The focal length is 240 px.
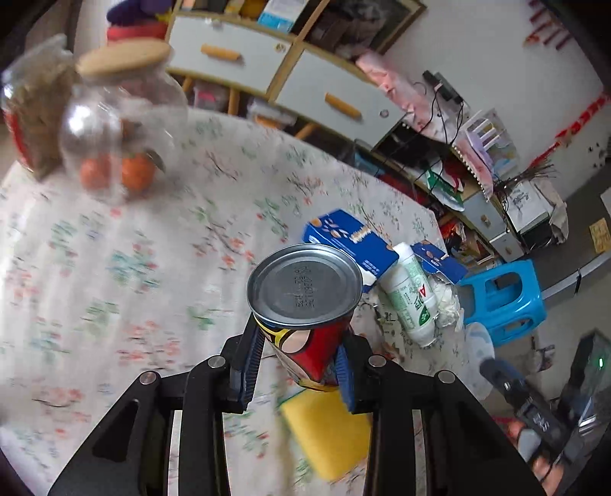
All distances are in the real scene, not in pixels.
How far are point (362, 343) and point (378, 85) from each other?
2.370ft

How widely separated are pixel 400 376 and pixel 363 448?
0.499 ft

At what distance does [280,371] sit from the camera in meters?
0.179

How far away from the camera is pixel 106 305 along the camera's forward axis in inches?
5.24

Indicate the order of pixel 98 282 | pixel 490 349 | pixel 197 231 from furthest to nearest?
1. pixel 490 349
2. pixel 197 231
3. pixel 98 282

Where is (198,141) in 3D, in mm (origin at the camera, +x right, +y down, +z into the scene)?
(-120, -139, 239)

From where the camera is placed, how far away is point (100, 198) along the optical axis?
0.153m

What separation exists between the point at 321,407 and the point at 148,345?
0.138 metres

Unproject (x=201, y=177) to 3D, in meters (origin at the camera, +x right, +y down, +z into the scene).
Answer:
(-0.101, -0.084, 0.222)

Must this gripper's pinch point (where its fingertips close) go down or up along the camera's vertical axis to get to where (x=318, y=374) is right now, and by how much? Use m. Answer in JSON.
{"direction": "down", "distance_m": 0.021}

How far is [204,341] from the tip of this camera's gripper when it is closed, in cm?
8.4

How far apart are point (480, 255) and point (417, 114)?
115.9 cm

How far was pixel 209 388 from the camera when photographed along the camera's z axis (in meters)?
0.062

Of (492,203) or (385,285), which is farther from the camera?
(492,203)

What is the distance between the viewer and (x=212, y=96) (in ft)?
2.121

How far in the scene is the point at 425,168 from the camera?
0.839 meters

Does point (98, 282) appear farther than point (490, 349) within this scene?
No

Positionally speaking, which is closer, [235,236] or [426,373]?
[235,236]

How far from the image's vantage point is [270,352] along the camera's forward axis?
0.182 meters

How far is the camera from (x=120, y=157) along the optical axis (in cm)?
13.2

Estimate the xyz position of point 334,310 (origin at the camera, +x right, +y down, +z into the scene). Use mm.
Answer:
(13, 19, 81)

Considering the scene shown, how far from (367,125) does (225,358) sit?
2.521ft

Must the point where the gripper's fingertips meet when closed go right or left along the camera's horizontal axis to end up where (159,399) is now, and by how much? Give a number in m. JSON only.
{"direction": "left", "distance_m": 0.046}

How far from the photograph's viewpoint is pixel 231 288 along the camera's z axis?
191 millimetres

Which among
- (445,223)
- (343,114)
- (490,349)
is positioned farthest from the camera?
(445,223)

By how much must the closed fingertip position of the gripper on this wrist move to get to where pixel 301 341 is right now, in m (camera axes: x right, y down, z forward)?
(0.001, -0.003, -0.047)

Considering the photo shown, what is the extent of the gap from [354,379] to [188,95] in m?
0.930
